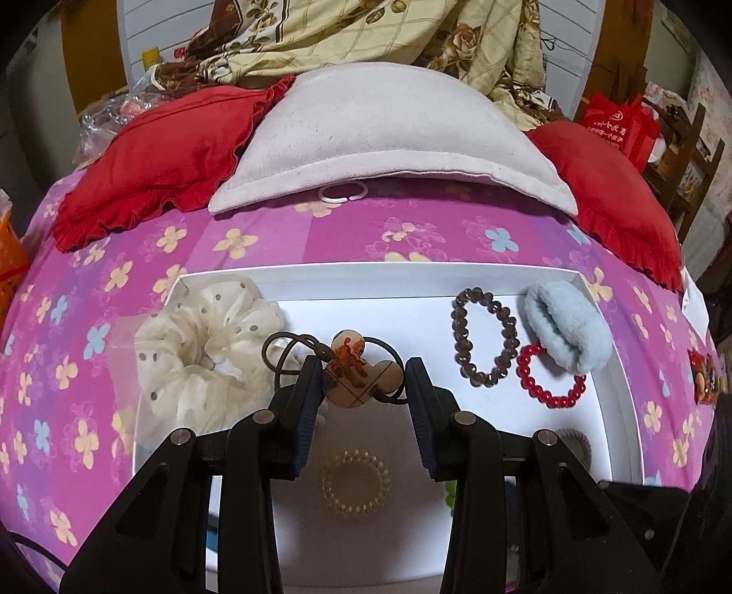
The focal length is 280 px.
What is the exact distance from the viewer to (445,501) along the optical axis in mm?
130

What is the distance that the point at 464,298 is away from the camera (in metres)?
0.203

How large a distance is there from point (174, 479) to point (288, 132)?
28.2 cm

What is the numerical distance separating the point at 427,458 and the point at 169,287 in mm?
238

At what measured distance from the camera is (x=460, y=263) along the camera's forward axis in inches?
7.52

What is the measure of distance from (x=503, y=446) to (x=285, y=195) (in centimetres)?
28.6

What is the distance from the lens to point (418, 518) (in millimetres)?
124

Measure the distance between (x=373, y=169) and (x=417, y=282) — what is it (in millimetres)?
120

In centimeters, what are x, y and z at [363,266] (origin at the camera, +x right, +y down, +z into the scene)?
(0.0, -2.2, 18.7)

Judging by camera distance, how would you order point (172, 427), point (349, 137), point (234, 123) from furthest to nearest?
point (234, 123)
point (349, 137)
point (172, 427)

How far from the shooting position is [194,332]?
0.137 meters

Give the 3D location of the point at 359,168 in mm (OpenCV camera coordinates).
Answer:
(-2, -121, 242)

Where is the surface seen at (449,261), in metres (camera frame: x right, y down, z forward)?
(0.076, -0.034, 0.238)

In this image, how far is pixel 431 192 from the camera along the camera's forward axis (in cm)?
29.8

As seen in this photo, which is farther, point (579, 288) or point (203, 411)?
point (579, 288)

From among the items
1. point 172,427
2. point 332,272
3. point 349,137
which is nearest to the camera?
point 172,427

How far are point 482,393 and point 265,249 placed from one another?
20.6cm

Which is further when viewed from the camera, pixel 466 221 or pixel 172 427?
pixel 466 221

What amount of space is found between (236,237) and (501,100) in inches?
35.16

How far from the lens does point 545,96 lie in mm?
615

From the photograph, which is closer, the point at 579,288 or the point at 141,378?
the point at 141,378

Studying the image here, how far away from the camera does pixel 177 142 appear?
0.800ft

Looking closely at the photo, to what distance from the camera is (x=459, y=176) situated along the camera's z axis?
9.87 inches
